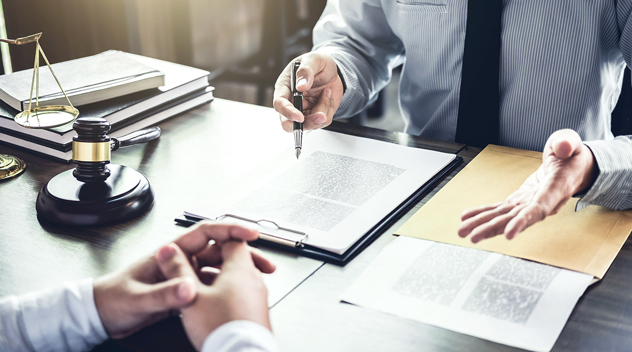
Whats the length of the black clipboard
Options: 0.321 m | 0.158 m
0.321 m
what's the real distance the black clipboard located at (x=361, y=243) to the document page located at (x=329, y=187)
Options: 0.204 m | 0.129 m | 0.081 m
0.129 m
length the document page located at (x=329, y=187) please
Options: 0.333 m | 0.559 m | 0.938 m
0.333 m
Depth of the ballpoint pen located at (x=297, y=105) from the viewer?
Options: 0.721 m | 1.163 m
1.163 m
